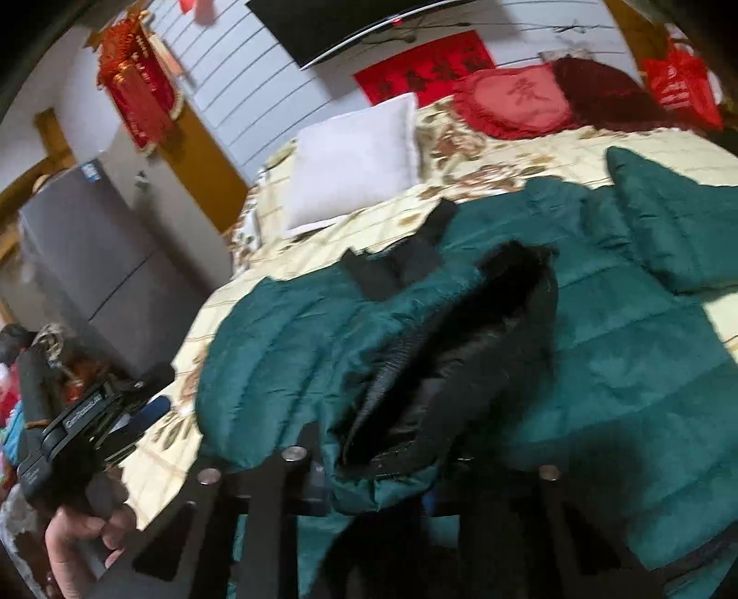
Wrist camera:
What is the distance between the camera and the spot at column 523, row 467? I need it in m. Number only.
0.10
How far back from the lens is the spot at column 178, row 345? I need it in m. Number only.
1.15
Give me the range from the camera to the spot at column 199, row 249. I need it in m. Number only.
1.36
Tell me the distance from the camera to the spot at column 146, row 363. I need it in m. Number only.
0.96
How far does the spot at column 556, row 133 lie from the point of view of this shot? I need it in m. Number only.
0.55
